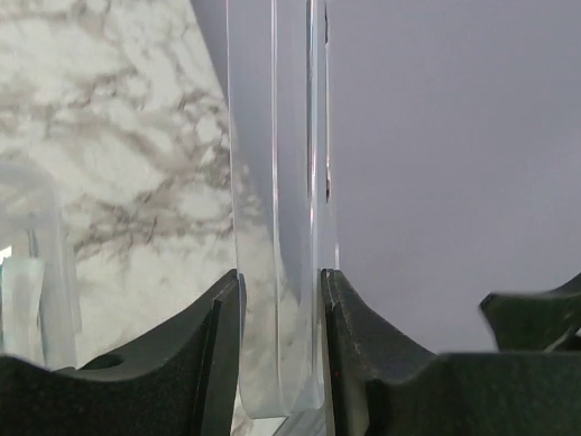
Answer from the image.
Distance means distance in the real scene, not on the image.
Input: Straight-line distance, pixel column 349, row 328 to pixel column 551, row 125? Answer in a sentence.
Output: I get 58 cm.
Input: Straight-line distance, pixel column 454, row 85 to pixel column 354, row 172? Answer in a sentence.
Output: I get 19 cm.
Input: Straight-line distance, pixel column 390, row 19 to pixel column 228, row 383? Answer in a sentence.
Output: I get 62 cm.
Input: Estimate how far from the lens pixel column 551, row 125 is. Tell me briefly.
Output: About 55 cm from the camera.
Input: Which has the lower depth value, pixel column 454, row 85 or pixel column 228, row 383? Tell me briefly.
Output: Looks like pixel column 228, row 383.
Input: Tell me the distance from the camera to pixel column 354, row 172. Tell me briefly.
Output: 69 cm.
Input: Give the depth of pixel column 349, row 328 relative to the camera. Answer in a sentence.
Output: I'd estimate 9 cm.
